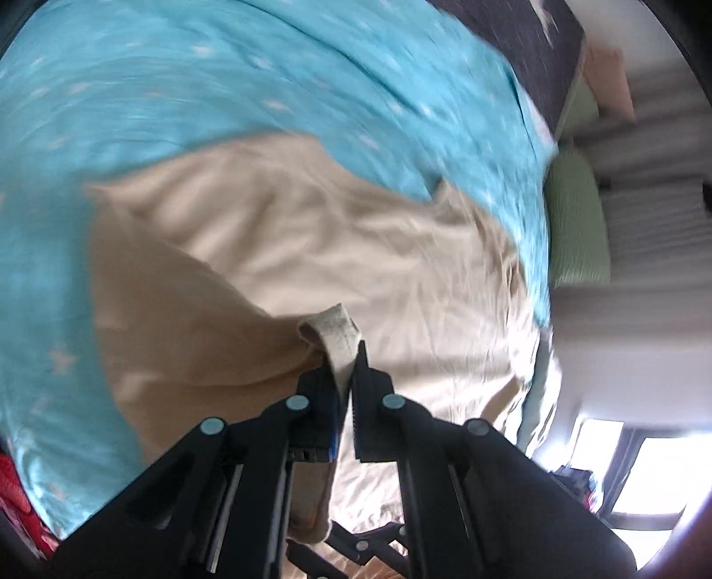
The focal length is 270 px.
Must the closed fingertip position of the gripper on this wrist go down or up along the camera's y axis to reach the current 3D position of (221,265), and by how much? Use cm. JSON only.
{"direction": "up", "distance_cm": 4.6}

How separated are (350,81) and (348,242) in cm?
23.7

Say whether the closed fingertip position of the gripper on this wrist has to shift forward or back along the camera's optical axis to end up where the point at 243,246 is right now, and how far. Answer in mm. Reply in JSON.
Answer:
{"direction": "forward", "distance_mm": 36}

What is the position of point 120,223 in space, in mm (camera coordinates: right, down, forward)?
(-143, -39, 129)

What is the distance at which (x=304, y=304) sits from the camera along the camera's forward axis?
0.18 metres

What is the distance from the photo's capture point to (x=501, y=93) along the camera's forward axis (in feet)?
1.39

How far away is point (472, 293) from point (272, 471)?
28.0 centimetres

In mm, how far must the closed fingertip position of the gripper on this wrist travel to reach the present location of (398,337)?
104

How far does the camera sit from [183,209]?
14.7cm

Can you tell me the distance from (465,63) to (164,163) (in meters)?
0.52

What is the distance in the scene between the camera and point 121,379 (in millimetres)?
119

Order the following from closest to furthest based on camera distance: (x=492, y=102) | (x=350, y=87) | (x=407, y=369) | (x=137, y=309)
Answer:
(x=137, y=309)
(x=407, y=369)
(x=350, y=87)
(x=492, y=102)

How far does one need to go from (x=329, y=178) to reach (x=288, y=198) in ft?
0.13

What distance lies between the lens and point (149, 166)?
136mm

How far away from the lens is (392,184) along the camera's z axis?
0.808 feet

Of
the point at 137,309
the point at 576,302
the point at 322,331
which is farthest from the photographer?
the point at 576,302

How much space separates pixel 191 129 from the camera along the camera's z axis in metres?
0.16

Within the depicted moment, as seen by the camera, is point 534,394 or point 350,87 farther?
point 534,394

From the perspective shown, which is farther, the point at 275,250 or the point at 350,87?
the point at 350,87

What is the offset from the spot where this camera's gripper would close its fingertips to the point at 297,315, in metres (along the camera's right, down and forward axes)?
(-0.031, -0.014, 0.049)

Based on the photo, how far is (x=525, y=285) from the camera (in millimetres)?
359

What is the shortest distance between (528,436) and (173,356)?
0.59 m

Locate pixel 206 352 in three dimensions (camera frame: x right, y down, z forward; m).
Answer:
(-0.082, 0.041, 0.144)

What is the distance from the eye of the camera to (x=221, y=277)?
0.15 m

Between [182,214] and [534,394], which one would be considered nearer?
[182,214]

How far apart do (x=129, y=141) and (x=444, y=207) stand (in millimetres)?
292

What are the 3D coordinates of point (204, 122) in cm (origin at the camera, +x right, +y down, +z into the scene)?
(-10.9, -12.5, 16.6)
